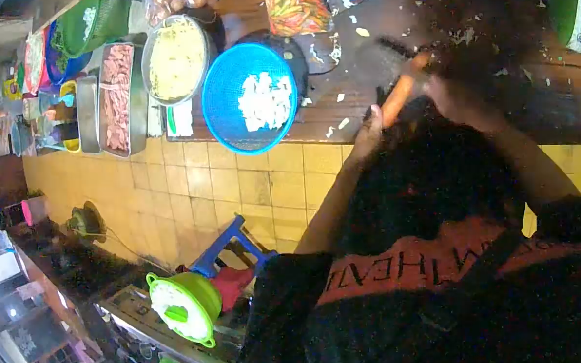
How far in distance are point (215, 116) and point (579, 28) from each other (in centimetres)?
81.5

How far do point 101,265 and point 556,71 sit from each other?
2805 millimetres

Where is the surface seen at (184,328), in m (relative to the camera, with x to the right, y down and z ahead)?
(-0.503, 0.694, 1.227)

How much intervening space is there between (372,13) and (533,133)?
431mm

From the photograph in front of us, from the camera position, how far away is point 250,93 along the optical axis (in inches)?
27.35

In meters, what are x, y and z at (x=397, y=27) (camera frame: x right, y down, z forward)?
(0.217, -0.315, 0.532)

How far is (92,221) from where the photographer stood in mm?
2377

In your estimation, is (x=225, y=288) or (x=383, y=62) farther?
(x=225, y=288)

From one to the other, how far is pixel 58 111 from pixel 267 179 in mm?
1098

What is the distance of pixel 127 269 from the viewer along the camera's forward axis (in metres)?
2.070

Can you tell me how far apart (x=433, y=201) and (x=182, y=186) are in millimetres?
1697

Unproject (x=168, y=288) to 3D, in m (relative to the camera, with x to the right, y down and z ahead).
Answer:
(-0.530, 0.473, 1.169)

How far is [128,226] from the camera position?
229.3cm

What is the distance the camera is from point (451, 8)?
48.0 cm

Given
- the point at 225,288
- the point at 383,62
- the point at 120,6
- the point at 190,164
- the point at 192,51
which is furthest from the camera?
the point at 190,164

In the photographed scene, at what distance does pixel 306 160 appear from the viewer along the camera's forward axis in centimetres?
150.1

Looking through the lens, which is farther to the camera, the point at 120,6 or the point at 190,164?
the point at 190,164

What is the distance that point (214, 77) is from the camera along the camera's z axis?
0.622 meters

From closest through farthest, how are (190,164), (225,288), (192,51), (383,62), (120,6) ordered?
(383,62) → (192,51) → (120,6) → (225,288) → (190,164)

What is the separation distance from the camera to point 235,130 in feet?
2.275

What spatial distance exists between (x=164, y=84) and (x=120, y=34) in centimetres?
34.0

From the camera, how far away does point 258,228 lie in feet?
5.670

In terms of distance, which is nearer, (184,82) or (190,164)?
(184,82)
